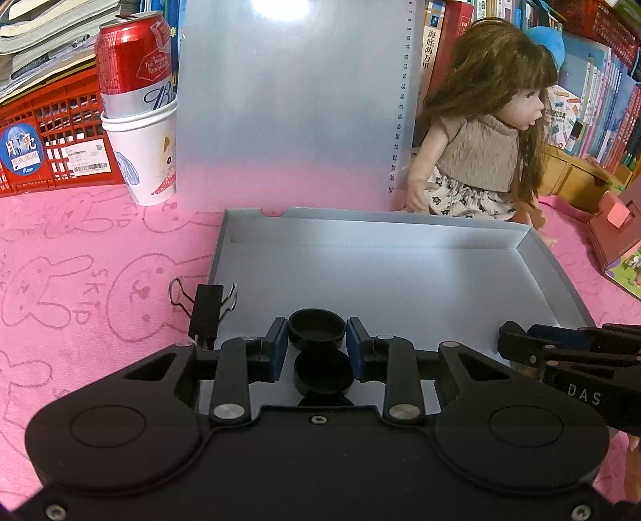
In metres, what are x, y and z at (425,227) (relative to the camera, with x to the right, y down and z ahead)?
(0.089, -0.021, 0.238)

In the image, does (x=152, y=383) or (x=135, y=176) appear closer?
(x=152, y=383)

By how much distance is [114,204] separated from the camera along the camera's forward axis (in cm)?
25.4

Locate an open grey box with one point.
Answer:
(401,277)

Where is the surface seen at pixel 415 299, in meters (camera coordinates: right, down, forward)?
(0.070, 0.035, 0.209)

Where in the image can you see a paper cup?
[142, 159]

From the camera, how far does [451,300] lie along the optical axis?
21.3 cm

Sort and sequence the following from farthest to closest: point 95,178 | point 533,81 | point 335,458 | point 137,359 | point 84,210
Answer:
point 95,178 > point 84,210 > point 533,81 > point 137,359 > point 335,458

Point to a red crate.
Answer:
(52, 148)

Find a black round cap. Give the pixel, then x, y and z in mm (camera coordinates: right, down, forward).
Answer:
[317, 327], at (-1, 42, 165)

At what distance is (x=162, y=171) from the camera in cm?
24.2

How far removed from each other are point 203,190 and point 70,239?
14.4 cm

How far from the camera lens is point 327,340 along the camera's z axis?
0.16m

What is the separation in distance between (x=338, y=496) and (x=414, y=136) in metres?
0.31

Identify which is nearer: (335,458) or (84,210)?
(335,458)

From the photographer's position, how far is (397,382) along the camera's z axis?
0.07m

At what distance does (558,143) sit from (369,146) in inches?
13.43

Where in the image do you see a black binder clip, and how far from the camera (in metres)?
(206, 309), 0.149 metres

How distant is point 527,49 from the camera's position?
172 mm

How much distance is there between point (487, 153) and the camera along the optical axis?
10.26 inches

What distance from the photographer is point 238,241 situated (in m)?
0.23

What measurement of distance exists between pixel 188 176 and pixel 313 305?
6.39 inches
